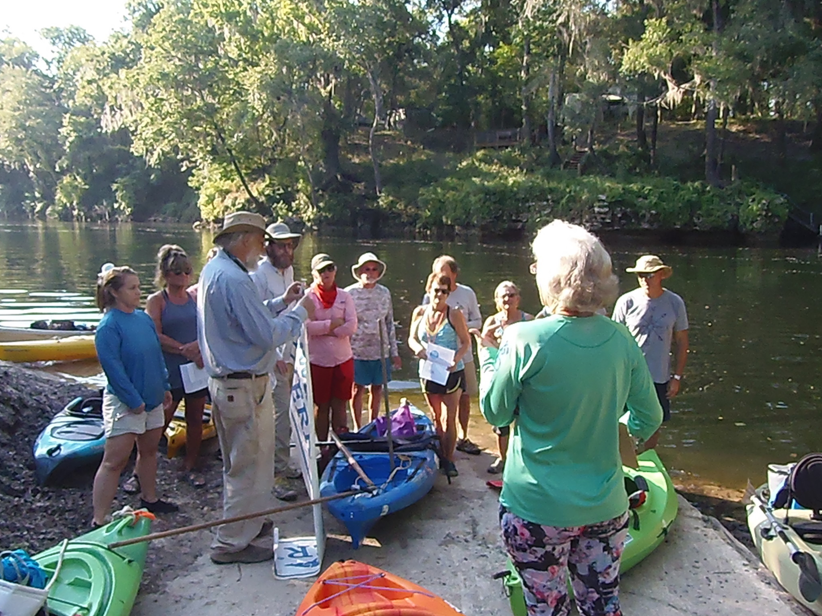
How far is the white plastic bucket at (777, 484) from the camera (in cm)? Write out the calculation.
Edge pixels: (789, 463), (769, 503)
Actual size ~ 32.6 cm
Size in pixels = sqrt((789 - 769)**2 + (503 - 463)**2) = 45 px
Focal length ~ 670 px
Depth = focal length * actual size / size in pixels = 670 * 32.6 / 45 = 485.4 cm
